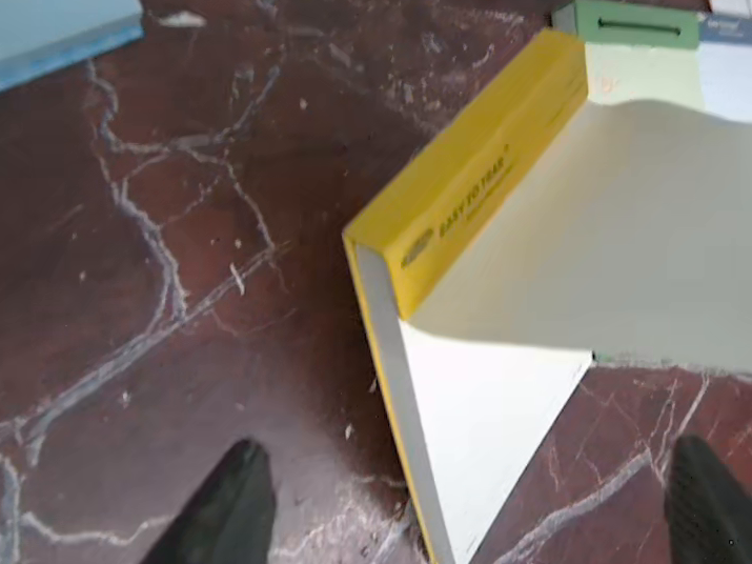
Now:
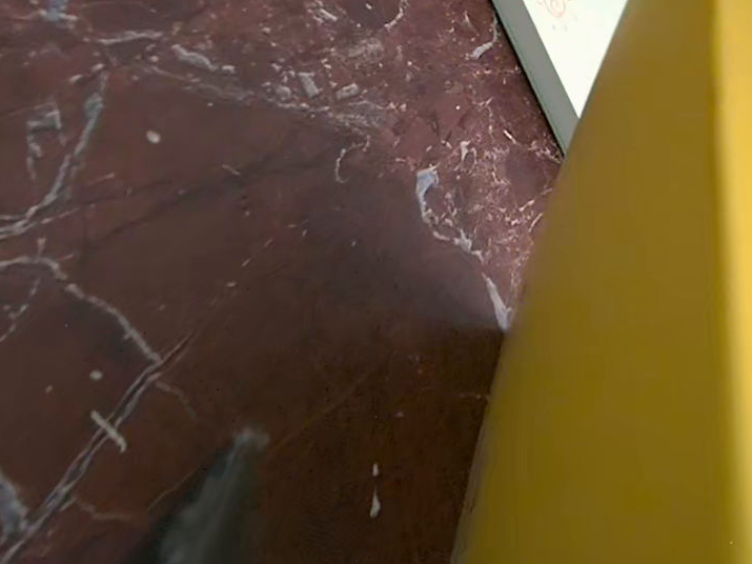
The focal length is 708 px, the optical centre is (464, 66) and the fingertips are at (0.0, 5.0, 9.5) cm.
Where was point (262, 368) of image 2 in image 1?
[328, 276]
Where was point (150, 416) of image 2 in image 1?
[261, 279]
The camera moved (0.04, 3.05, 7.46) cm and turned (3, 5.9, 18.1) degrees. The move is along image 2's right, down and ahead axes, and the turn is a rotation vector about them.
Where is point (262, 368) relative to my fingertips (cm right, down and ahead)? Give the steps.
In image 1: (328, 276)
Lens distortion: small, but non-square pixels can throw off triangulation
Estimated depth ≈ 15.8 cm
Right of the camera ≈ -4.5 cm
Down from the camera ≈ 6.3 cm
Offset = (right, down, depth) - fingertips = (-4.5, 6.3, 15.8) - (0.0, 5.0, 9.5) = (-4.5, 1.3, 6.3) cm
Would the fingertips close on that exact spot? no
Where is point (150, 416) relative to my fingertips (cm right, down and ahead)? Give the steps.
In image 1: (261, 279)
Lens distortion: small
Corrected for the turn = (261, 279) rotated by (-3, -5.9, -18.1) degrees = (263, 394)
Disparity in x = 263 - 150 = 113 px
Pixels from centre = 263 - 464 = -201 px
Depth = (focal length * move right - pixels from centre * move ahead) / disparity = (708 * 0.04 - (-201) * 7.46) / 113 = (28.32 - (-1499.46)) / 113 = 1527.78 / 113 = 13.5 cm
Right of the camera ≈ -6.0 cm
Down from the camera ≈ 6.3 cm
Offset = (right, down, depth) - fingertips = (-6.0, 6.3, 13.5) - (0.0, 5.0, 9.5) = (-6.0, 1.3, 4.0) cm
Would the fingertips close on that exact spot? no
